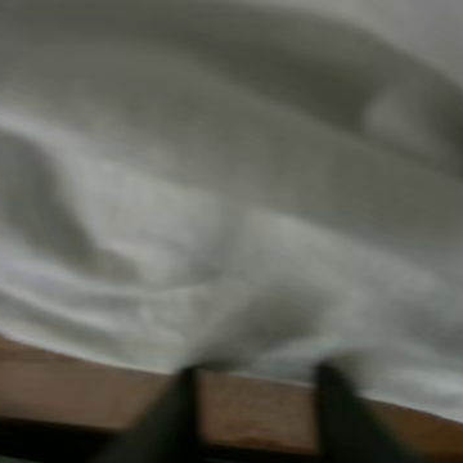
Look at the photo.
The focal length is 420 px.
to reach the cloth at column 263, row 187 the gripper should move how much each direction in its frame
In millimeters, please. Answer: left 0; up 53; back 18
